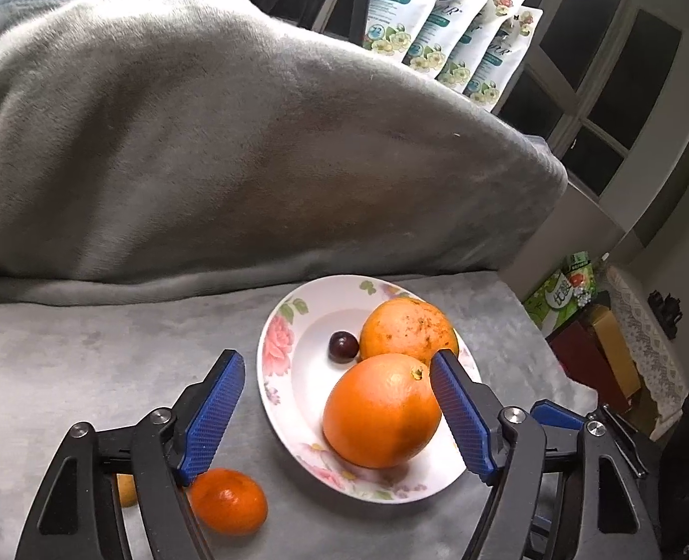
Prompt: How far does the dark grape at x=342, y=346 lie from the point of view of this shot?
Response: 22 centimetres or so.

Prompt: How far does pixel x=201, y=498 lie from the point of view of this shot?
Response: 11 centimetres or so.

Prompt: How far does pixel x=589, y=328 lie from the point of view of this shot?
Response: 58 centimetres or so.

